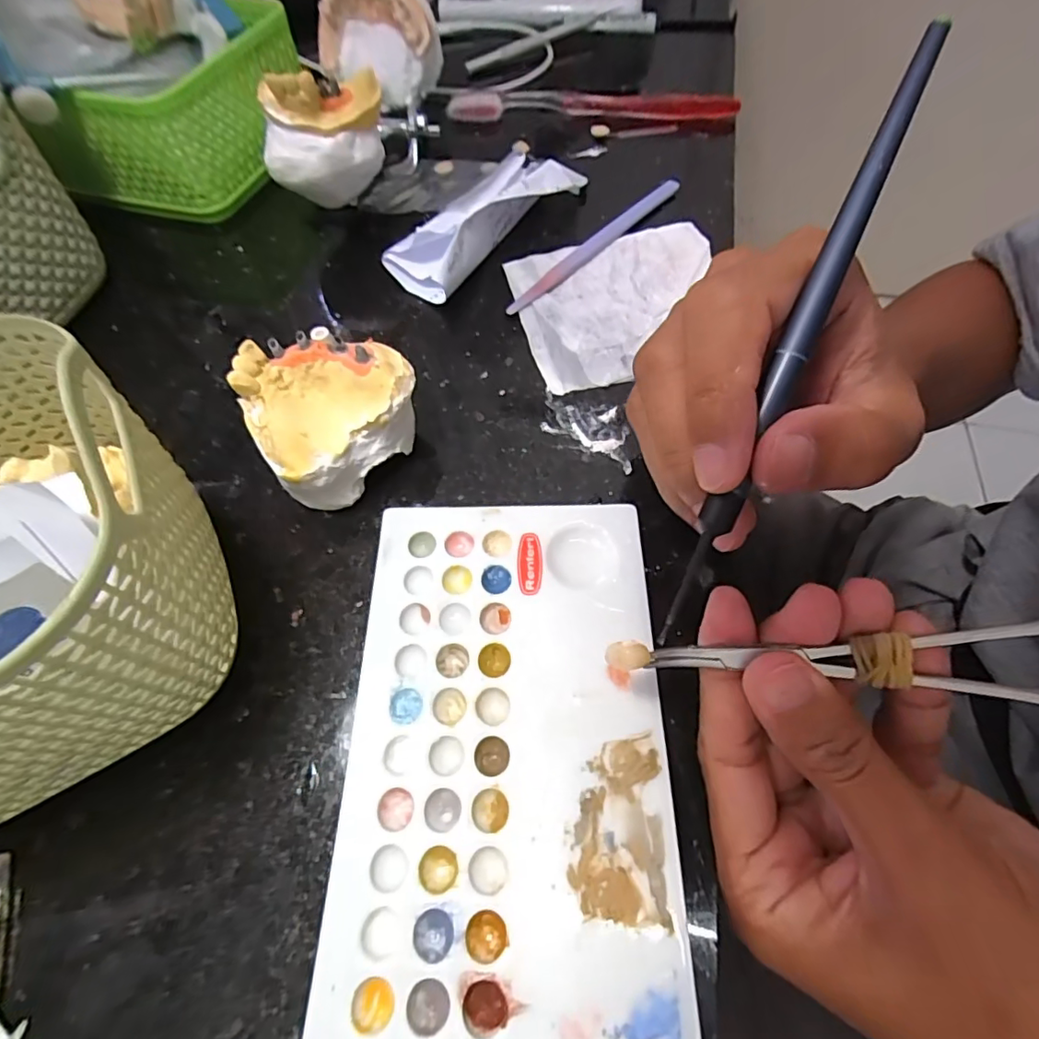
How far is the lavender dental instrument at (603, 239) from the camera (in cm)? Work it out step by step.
Opposite edges: (507, 313), (677, 181)
True size ≈ 11.5 cm
Apparent size = sqrt((677 - 507)^2 + (313 - 181)^2) = 215 px
Focal length ≈ 540 px
Distance from the camera = focal length * true size / apparent size = 540 * 11.5 / 215 = 28.9 cm
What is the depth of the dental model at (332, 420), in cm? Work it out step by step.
Opposite edges: (227, 380), (415, 380)
True size ≈ 7.5 cm
Apparent size = 415 - 227 = 188 px
Distance from the camera = focal length * true size / apparent size = 540 * 7.5 / 188 = 21.5 cm
